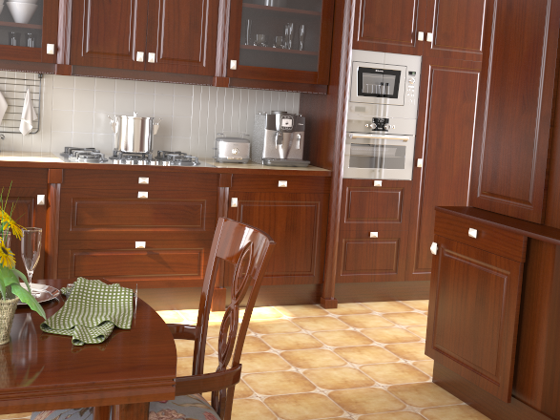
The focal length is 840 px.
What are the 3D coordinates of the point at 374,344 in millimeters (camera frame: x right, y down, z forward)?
(485, 686, 4321)

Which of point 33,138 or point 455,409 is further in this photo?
point 33,138

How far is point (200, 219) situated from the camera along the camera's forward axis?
473 centimetres

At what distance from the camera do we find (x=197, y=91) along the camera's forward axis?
5.19 metres

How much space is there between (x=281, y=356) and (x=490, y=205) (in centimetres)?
124

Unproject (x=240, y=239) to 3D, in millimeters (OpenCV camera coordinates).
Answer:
(-86, 64, 1893)

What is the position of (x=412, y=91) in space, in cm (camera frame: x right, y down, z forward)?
(81, -72, 508)

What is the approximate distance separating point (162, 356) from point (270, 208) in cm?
334

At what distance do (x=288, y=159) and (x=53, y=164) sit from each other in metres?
1.36

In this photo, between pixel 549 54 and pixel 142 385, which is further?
pixel 549 54

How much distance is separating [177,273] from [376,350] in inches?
47.7

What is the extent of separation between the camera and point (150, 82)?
200 inches

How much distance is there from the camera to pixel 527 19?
333cm

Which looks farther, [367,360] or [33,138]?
[33,138]

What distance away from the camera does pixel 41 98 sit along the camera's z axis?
489cm

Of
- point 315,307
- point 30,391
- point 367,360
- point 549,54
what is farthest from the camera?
point 315,307

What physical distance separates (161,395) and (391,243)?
3.85m

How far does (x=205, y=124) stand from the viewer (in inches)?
207

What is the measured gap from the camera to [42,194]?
440 cm

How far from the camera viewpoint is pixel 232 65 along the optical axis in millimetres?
4747

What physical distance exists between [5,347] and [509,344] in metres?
2.13

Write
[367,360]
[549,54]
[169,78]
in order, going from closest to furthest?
[549,54] → [367,360] → [169,78]

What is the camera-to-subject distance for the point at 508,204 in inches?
136
